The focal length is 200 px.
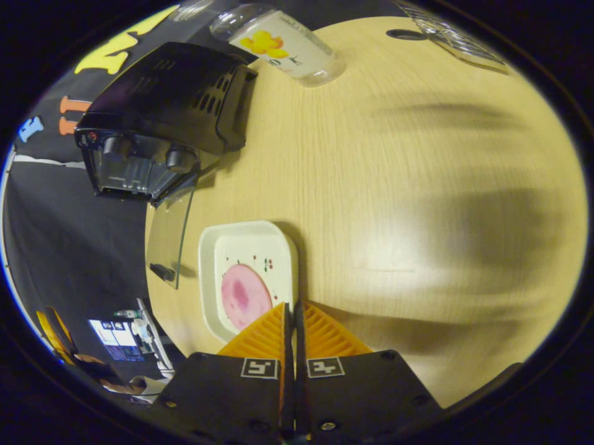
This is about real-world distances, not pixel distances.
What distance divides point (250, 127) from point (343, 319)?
0.233m

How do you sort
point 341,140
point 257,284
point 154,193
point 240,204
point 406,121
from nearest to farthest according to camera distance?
point 406,121 → point 341,140 → point 257,284 → point 240,204 → point 154,193

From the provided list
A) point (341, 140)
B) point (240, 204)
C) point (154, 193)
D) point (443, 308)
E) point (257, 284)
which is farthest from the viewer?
point (154, 193)

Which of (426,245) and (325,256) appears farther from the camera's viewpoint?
(325,256)

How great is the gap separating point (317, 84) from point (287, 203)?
0.134 metres

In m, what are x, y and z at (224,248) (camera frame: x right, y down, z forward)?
(-0.075, 0.030, 0.200)

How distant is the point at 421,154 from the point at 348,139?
2.11 inches

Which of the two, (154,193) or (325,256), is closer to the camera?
(325,256)

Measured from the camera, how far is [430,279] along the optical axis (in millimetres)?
88

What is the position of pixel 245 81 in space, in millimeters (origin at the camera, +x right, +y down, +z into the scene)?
(-75, -242, 221)

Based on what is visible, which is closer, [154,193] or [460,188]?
[460,188]

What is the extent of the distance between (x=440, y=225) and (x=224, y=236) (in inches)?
7.50

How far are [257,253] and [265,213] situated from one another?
0.040 meters

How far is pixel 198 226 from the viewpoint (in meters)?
0.260

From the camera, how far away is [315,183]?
14.3cm

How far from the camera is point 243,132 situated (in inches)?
8.32

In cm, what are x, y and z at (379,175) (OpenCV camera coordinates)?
(5.1, -3.3, 11.3)

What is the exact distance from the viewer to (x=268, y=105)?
19.0 cm

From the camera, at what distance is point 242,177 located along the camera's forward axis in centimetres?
20.1

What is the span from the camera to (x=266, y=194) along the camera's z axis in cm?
17.4

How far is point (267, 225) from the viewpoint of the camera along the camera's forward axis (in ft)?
0.475

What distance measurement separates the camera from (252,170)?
19.1 centimetres

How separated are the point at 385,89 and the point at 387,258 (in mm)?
138
